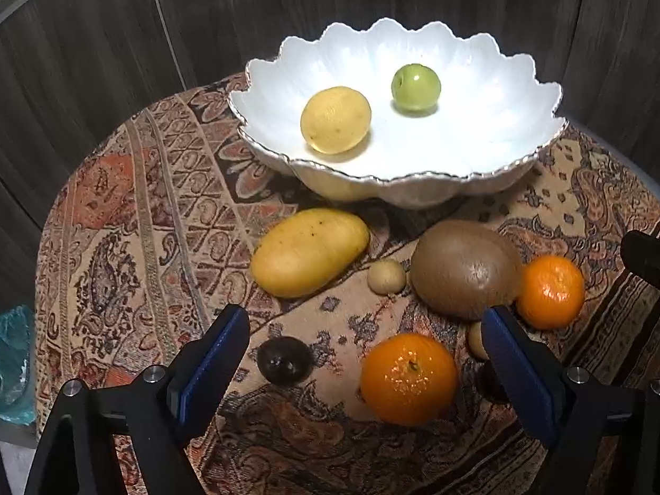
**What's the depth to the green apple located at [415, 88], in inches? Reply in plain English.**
In camera coordinates, the green apple located at [415, 88] has a depth of 11.1 inches.

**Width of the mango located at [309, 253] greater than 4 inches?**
No

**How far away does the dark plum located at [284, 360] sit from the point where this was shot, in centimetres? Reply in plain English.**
The distance between the lens and the dark plum located at [284, 360] is 15.2 centimetres.

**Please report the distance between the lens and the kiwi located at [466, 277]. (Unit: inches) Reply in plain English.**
In this image, the depth of the kiwi located at [466, 277] is roughly 6.0 inches.

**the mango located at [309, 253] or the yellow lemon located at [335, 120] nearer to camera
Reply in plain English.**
Of the mango located at [309, 253] and the yellow lemon located at [335, 120], the lower depth value goes to the mango.

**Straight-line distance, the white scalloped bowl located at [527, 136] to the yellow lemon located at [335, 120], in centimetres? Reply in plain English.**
Measured point to point, the white scalloped bowl located at [527, 136] and the yellow lemon located at [335, 120] are 15.7 centimetres apart.

